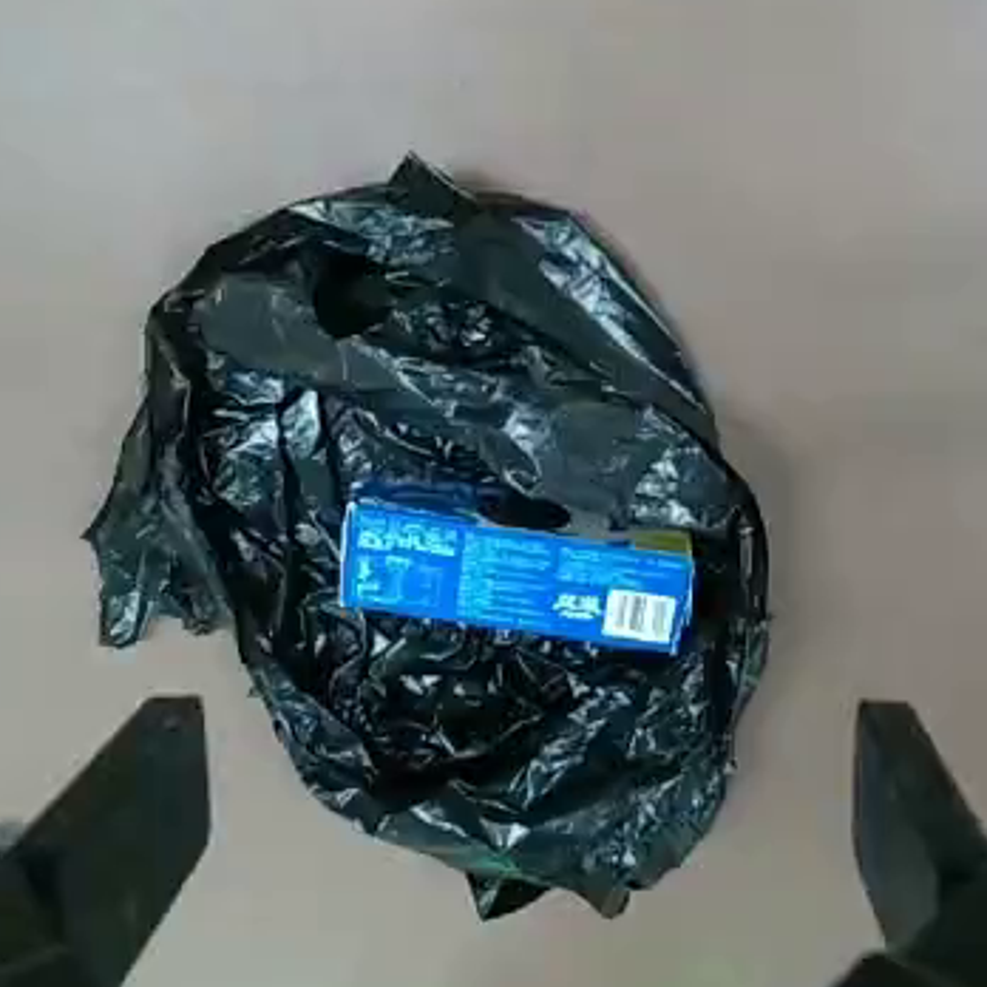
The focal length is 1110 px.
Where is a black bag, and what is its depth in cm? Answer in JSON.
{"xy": [415, 330], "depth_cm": 50.7}
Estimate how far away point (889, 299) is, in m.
0.59
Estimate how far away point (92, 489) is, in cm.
61.2
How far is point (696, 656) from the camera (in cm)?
58.5
